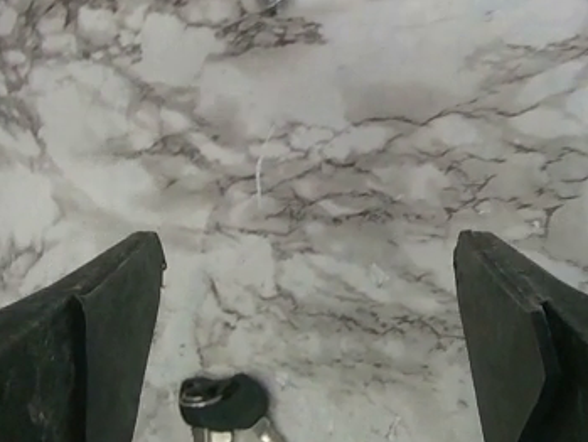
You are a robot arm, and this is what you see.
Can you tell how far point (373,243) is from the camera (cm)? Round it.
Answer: 30cm.
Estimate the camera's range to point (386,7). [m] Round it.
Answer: 0.31m.
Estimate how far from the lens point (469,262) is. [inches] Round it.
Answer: 5in.
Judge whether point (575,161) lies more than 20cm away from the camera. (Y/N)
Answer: Y.
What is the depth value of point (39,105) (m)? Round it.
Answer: 0.43m.
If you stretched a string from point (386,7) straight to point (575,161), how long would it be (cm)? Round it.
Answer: 11cm.
